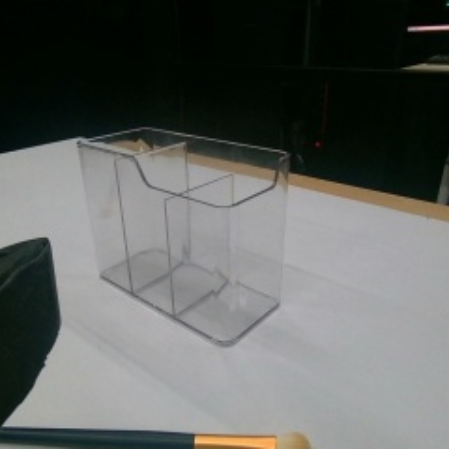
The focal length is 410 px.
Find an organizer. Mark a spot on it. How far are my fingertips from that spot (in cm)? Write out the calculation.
Where the fingertips would meet: pixel (250, 248), depth ≈ 11.2 cm
Organizer: pixel (188, 232), depth ≈ 21.7 cm
Forward = object depth - fingertip depth = 21.7 - 11.2 = 10.5 cm
Right of the fingertips ≈ -2.5 cm
Down from the fingertips ≈ -0.2 cm
Straight-line distance = sqrt(forward^2 + right^2 + down^2) = sqrt(10.5^2 + (-2.5)^2 + (-0.2)^2) = 10.8 cm
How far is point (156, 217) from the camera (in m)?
0.230
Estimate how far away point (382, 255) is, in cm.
32.9
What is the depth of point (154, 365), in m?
0.220
